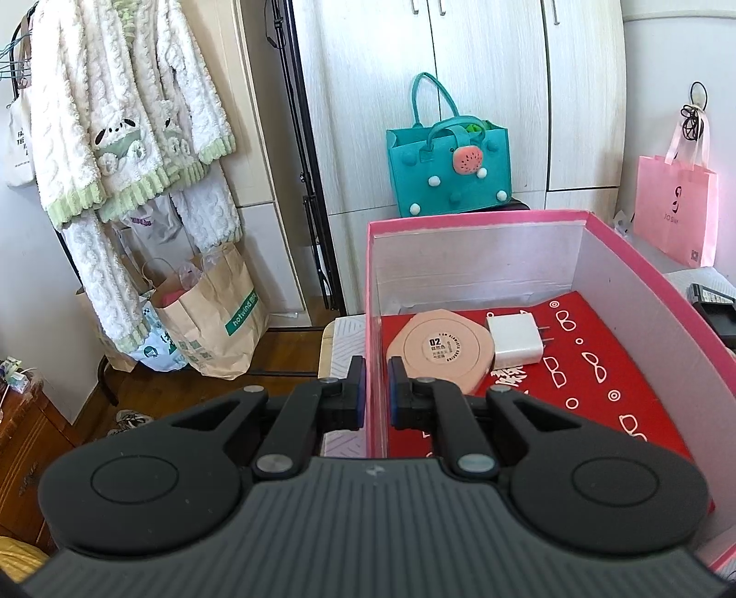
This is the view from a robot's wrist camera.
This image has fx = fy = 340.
What's the camera depth reading for the fleece robe @ <124, 129>? (Unit: centimetres)
Answer: ~52.1 cm
How far from the camera would you say the surface at <86, 354> is? (Unit: centimetres)
Answer: ~97.0 cm
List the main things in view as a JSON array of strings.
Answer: ["pink-rimmed open box", "peach compact case", "white charger plug", "teal handbag", "pink bag", "brown paper bag", "fluffy white and green clothing", "white cabinet", "wooden drawer unit", "black gripper"]
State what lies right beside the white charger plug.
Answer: A peach compact case marked 02 lies next to the white charger plug.
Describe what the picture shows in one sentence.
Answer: A black gripper is positioned at the near wall of an open pink-rimmed box with a few small items inside, in a room with a white cabinet, hanging clothes and several bags.
